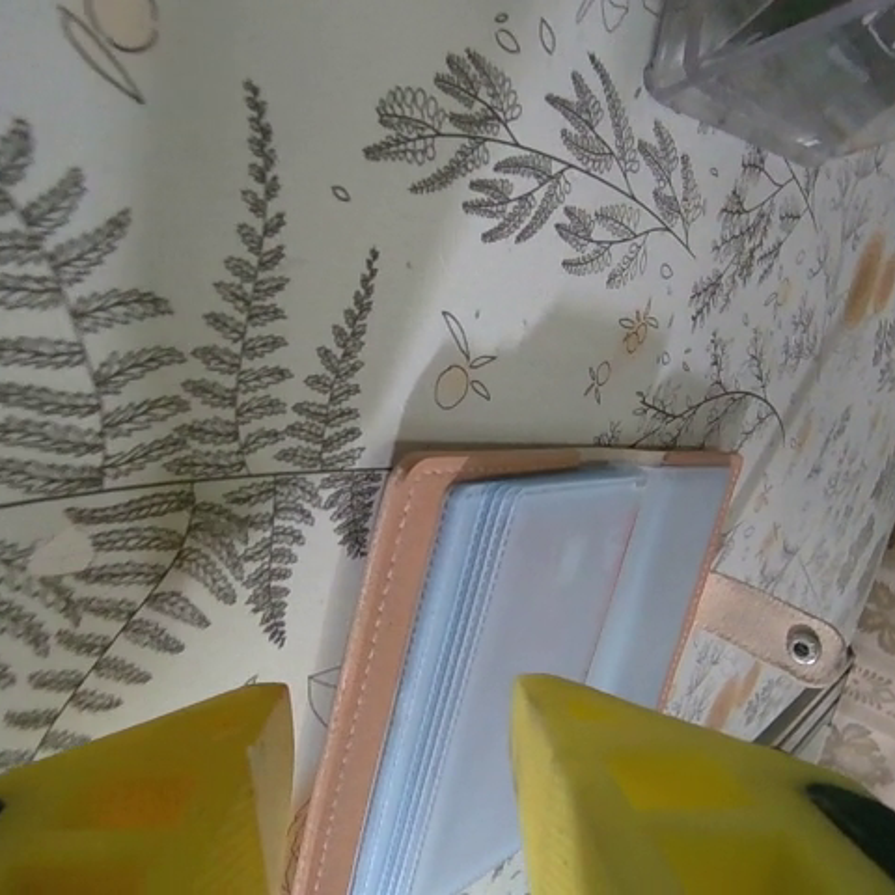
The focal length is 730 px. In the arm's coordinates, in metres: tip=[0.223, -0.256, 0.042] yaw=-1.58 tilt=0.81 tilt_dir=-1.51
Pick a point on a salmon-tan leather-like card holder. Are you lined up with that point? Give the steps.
Salmon-tan leather-like card holder: pixel (541, 560)
Where the gripper would land if lowered vertically: (270, 626)
Error right in the image ≈ 0.054 m
Error up in the image ≈ -0.007 m (measured in the arm's xy plane; from this camera angle, the point appears above the landing spot)
Image right, in the arm's axes = (cos(yaw), sin(yaw)) = (cos(-1.58), sin(-1.58)) = (-0.009, -1.000)
Image up, in the arm's axes = (-sin(yaw), cos(yaw)) = (1.000, -0.009)
Move = error right × image right + error up × image up = 0.054 × (-0.009, -1.000) + (-0.007) × (1.000, -0.009) = (-0.007, -0.054) m
New position = tip + move = (0.223, -0.256) + (-0.007, -0.054) = (0.216, -0.310) m
Distance to move = √((-0.007)² + (-0.054)²) = 0.054 m
Lined up (within 0.02 m)? 0.054 ≥ 0.02, so no
